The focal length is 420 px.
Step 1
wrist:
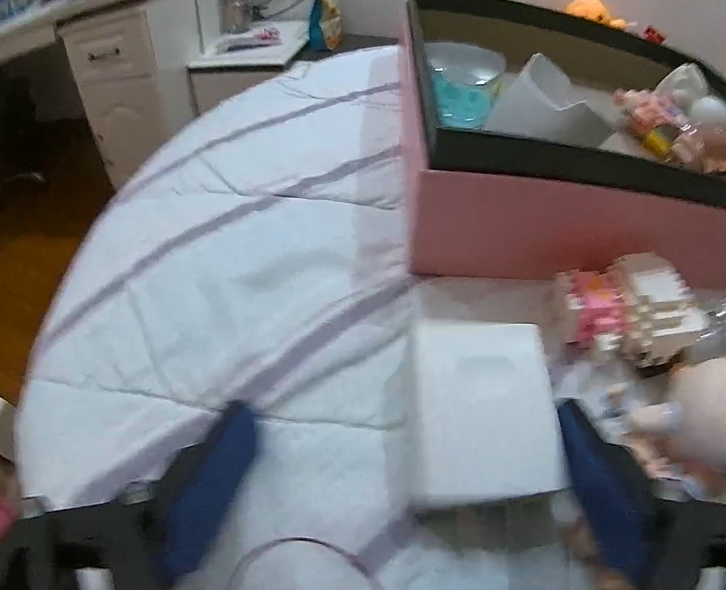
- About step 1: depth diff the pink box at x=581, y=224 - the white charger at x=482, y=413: 1.2 in
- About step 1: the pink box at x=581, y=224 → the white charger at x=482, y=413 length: 3.0 in
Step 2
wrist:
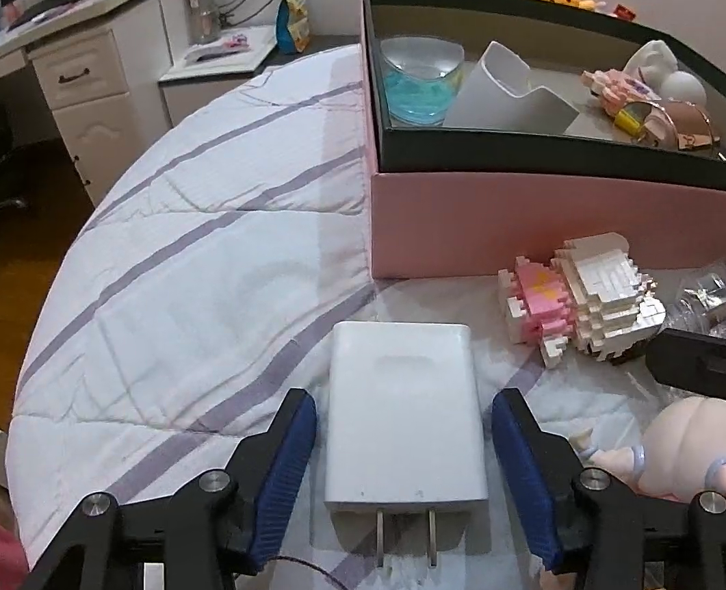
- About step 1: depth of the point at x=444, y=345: 4.4 in
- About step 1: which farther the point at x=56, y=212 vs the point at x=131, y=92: the point at x=56, y=212
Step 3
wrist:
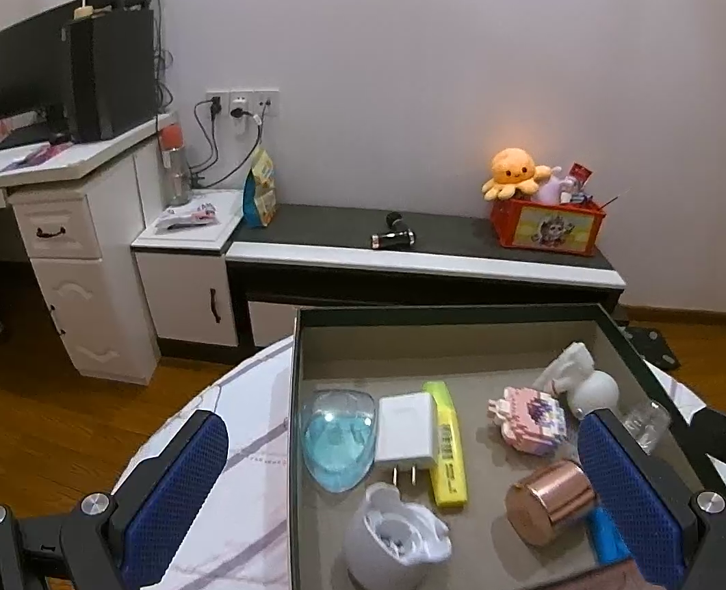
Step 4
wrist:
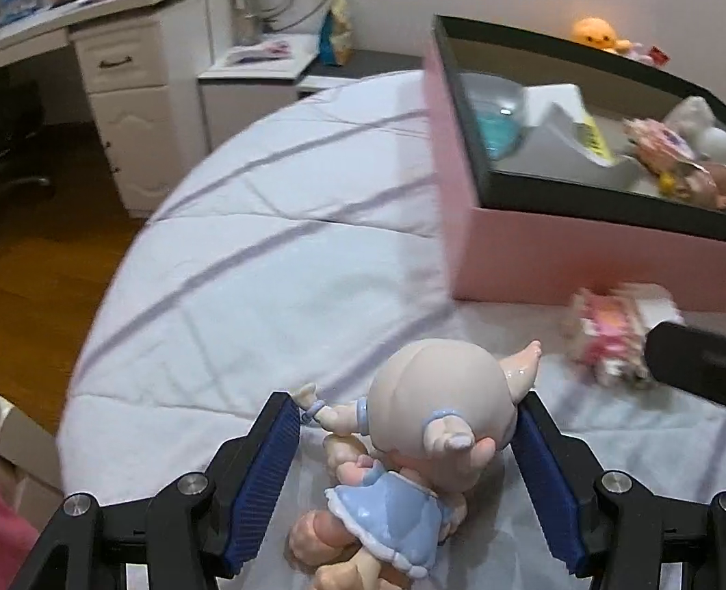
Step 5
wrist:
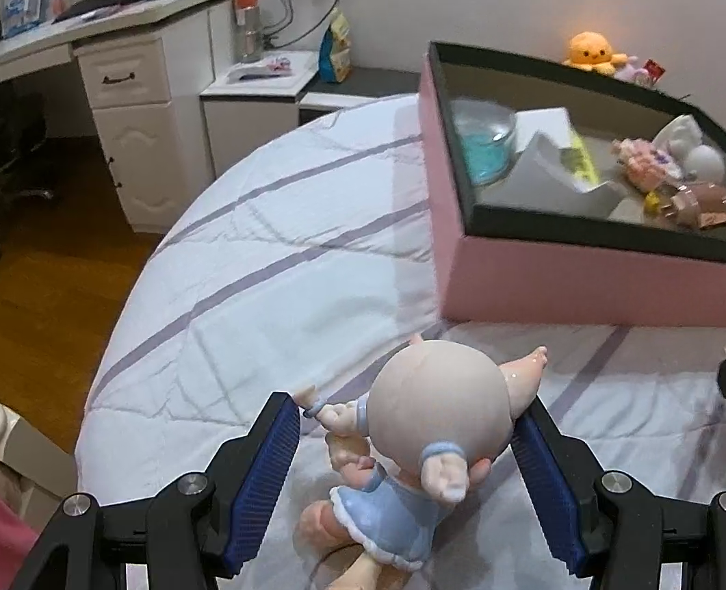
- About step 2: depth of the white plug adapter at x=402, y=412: 3.8 in
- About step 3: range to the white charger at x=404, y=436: 10.4 in
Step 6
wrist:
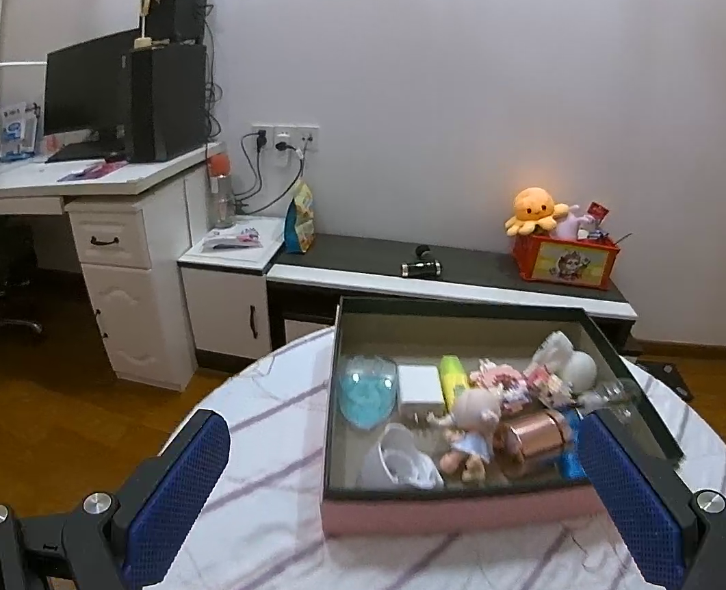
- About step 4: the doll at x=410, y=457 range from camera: 3.7 in
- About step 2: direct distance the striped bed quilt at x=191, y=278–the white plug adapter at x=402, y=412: 3.8 in
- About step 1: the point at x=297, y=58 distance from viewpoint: 40.6 in
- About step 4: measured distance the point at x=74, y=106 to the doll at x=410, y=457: 87.5 in
